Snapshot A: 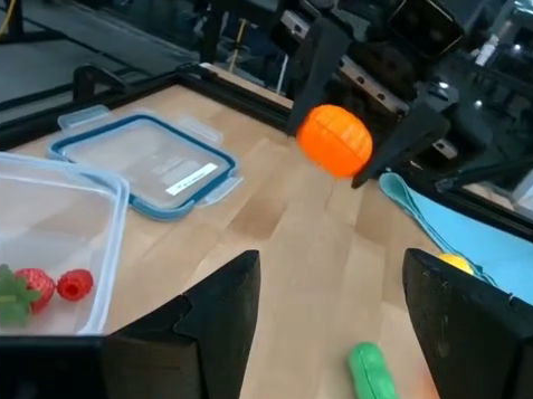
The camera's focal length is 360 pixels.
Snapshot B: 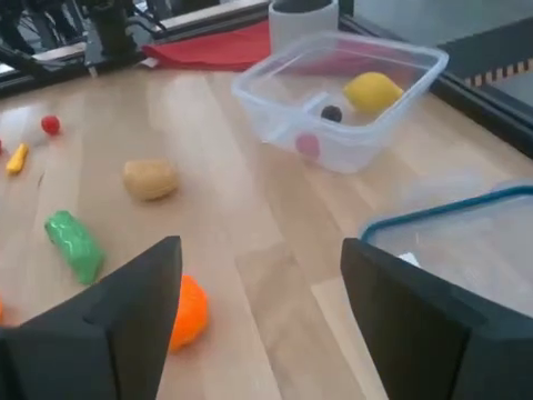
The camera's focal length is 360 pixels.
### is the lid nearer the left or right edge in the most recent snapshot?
right

